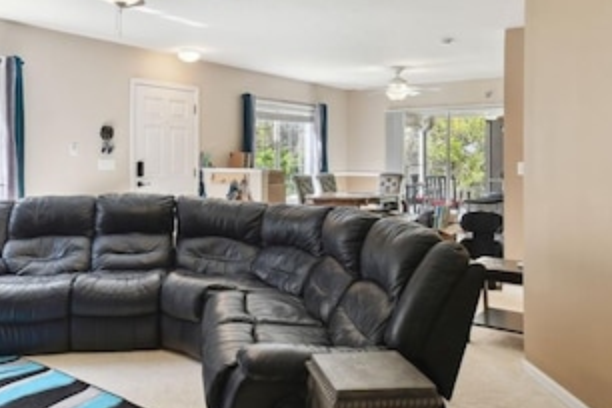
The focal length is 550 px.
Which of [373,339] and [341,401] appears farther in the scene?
[373,339]

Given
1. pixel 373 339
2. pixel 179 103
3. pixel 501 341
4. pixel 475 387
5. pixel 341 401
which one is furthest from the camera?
pixel 179 103

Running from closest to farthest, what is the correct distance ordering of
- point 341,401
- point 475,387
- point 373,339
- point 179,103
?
point 341,401 < point 373,339 < point 475,387 < point 179,103

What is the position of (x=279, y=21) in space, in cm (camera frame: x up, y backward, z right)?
(177, -517, -27)

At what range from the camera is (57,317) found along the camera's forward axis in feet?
12.1

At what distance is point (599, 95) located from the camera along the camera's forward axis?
9.23 feet

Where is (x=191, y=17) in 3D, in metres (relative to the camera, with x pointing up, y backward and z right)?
(1.75, -4.97, -1.08)

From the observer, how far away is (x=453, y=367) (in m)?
2.21

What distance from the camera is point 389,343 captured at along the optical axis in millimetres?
2233

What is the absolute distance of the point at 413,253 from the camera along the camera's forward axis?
248cm

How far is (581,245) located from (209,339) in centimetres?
198

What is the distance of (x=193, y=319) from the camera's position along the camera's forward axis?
145 inches

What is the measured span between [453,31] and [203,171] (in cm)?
365

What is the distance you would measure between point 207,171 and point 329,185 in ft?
7.57

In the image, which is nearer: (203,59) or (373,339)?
(373,339)

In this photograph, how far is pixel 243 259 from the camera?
415 centimetres

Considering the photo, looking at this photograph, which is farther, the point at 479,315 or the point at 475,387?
the point at 479,315

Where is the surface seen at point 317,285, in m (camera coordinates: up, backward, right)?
(-0.47, -3.37, 0.05)

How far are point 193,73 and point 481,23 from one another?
3.72 meters

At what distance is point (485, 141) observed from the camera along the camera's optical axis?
9.19 m

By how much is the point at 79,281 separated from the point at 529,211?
9.87 ft

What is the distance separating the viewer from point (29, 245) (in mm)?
4190

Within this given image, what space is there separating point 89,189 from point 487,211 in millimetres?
4378
